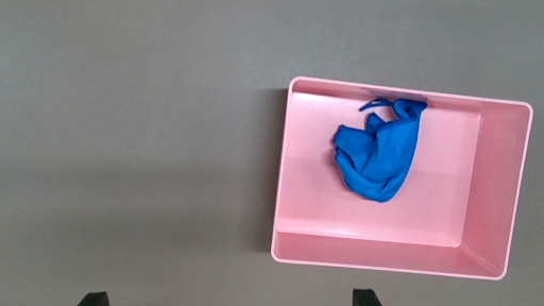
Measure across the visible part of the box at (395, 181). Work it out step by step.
Real size ~ 32.5 cm
Endpoints: (280, 168), (518, 195)
Apparent size = sqrt((518 - 280)**2 + (195 - 168)**2) = 240 px
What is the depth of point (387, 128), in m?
0.577
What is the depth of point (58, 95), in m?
0.603
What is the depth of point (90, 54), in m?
0.599
